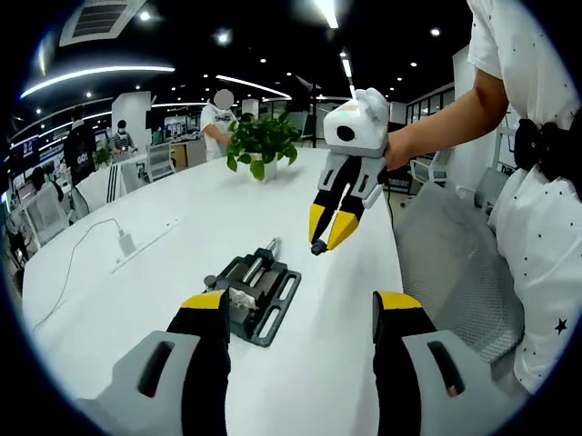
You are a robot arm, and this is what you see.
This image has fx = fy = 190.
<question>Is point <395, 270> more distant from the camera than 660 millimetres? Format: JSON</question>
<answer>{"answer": false}</answer>
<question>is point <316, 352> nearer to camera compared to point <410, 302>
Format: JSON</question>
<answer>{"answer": false}</answer>
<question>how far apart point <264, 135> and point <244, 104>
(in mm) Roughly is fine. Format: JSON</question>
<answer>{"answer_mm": 5700}</answer>
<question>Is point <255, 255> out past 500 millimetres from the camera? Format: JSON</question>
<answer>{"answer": false}</answer>
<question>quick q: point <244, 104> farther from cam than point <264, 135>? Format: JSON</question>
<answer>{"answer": true}</answer>
